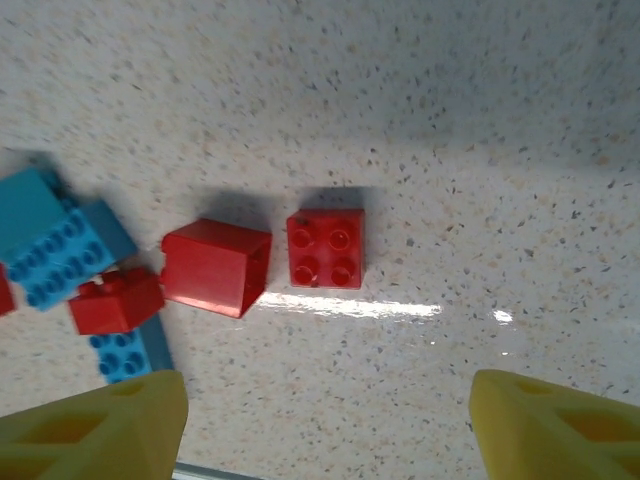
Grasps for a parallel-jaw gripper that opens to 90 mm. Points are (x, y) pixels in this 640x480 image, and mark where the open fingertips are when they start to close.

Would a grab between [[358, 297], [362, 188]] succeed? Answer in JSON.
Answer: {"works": true}

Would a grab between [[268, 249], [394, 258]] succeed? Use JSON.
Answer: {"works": false, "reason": "blocked"}

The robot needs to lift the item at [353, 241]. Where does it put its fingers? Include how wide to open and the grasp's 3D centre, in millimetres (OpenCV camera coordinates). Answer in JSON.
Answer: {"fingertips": [[319, 306], [337, 173]], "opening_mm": 65, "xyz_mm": [3, 0, 180]}

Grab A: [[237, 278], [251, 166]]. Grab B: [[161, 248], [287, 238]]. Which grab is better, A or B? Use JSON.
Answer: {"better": "B", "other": "finger_hits_object"}

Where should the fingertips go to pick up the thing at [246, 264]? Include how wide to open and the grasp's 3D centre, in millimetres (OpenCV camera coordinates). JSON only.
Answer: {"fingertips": [[158, 222], [280, 317]], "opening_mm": 77, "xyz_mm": [-51, 13, 194]}

